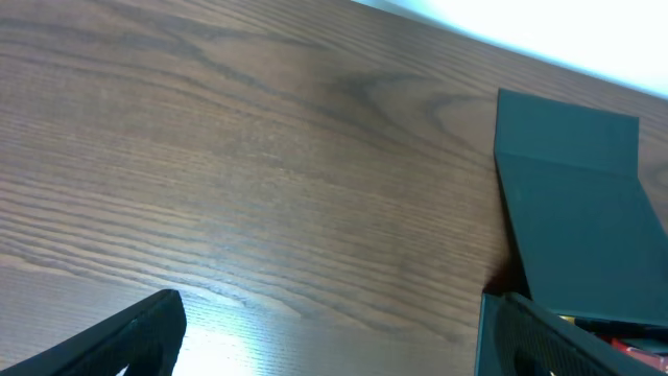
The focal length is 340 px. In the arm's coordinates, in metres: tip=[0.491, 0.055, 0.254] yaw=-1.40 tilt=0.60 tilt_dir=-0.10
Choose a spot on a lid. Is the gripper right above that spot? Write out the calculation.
Lid: at (590, 235)
Spot straight below the gripper: (290, 250)
Gap right in the image ~ 0.311 m
Gap up in the image ~ 0.017 m
Image right, in the arm's axes = (cos(yaw), sin(yaw)) = (cos(-1.40), sin(-1.40)) = (0.170, -0.985)
Image up, in the arm's axes = (-sin(yaw), cos(yaw)) = (0.985, 0.170)
Move = gap right * image right + gap up * image up = 0.311 * (0.170, -0.985) + 0.017 * (0.985, 0.170) = (0.070, -0.303) m
Goal = tip + move = (0.491, 0.055) + (0.070, -0.303) = (0.561, -0.248) m
Length of the move = sqrt(0.070**2 + (-0.303)**2) = 0.311 m
Lined up (within 0.02 m)? 0.311 >= 0.02, so no
